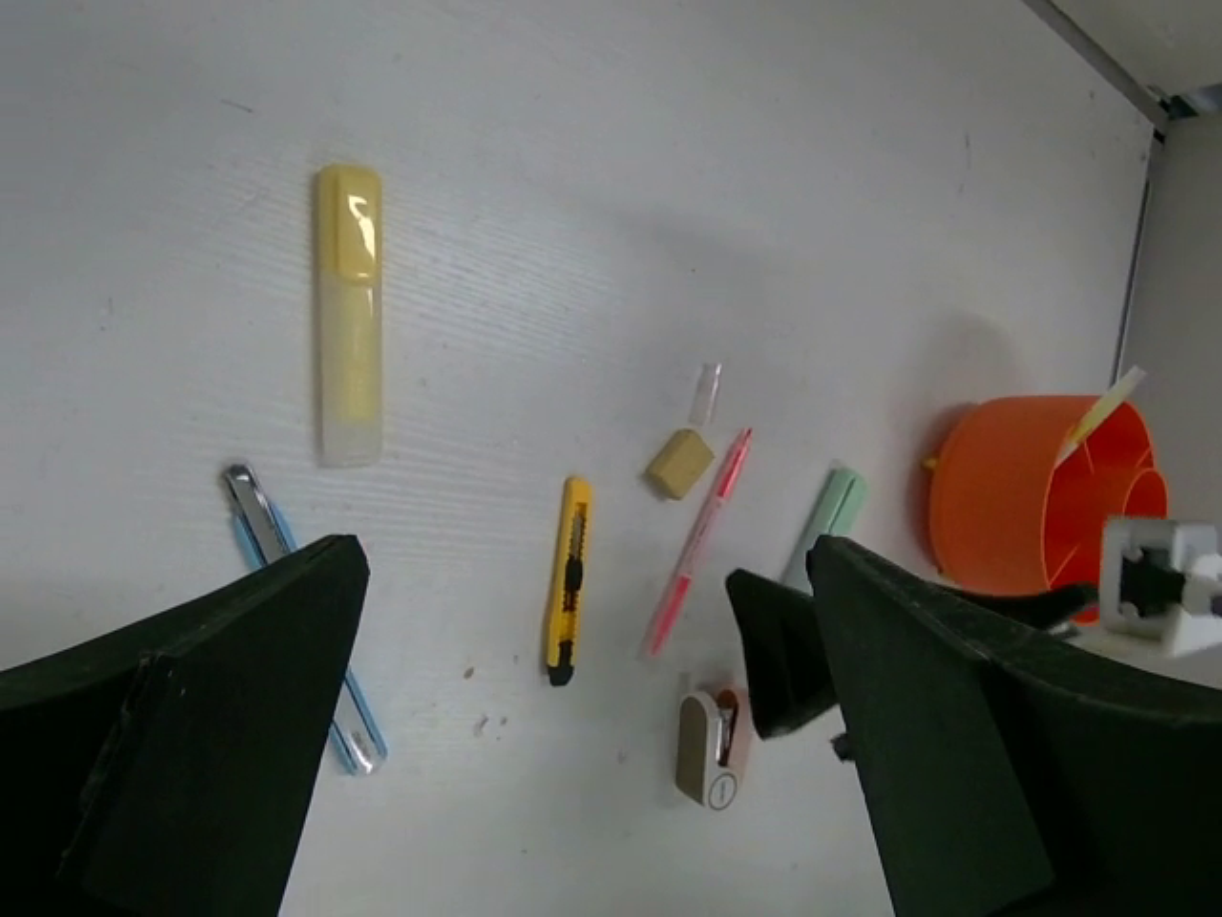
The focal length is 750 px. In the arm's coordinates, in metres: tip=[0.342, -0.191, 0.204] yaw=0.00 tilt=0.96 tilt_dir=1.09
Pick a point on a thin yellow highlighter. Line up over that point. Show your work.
Thin yellow highlighter: pixel (350, 190)
Spot straight below the gripper: (350, 479)
Error right in the image ~ -0.001 m
Error up in the image ~ 0.115 m
Image right, in the arm's axes = (cos(yaw), sin(yaw)) = (cos(0.00), sin(0.00)) = (1.000, 0.000)
Image up, in the arm's axes = (-sin(yaw), cos(yaw)) = (0.000, 1.000)
Move = error right * image right + error up * image up = -0.001 * (1.000, 0.000) + 0.115 * (0.000, 1.000) = (-0.001, 0.115) m
Target = tip + move = (0.342, -0.191) + (-0.001, 0.115) = (0.341, -0.076) m
Distance to move = sqrt((-0.001)**2 + 0.115**2) = 0.115 m
Already lined up (within 0.02 m)? 0.115 >= 0.02, so no
